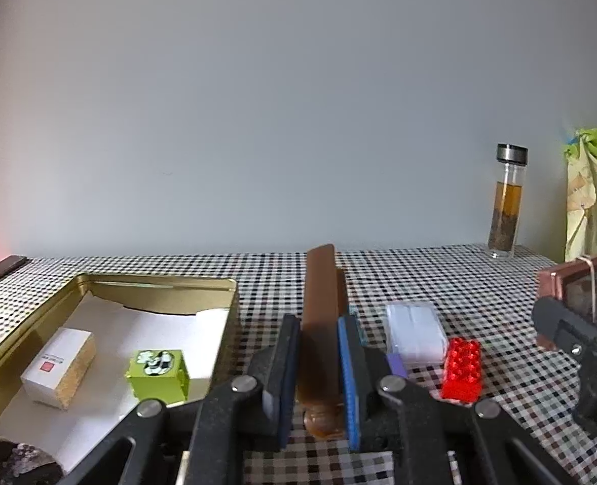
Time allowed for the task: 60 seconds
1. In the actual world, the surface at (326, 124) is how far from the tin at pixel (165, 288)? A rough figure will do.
13 in.
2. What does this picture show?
A dark gripper holds a brown object over a surface covered in checkered cloth, with a gold-rimmed tray of small items on the left and a bottle, a red bumpy block and other objects on the right, in front of a plain gray wall.
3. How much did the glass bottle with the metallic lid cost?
The photo doesn't show the bottle's price, so I can't tell.
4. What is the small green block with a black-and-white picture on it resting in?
It is resting in the gold-rimmed tray with a white lining.
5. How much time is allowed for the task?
60 seconds
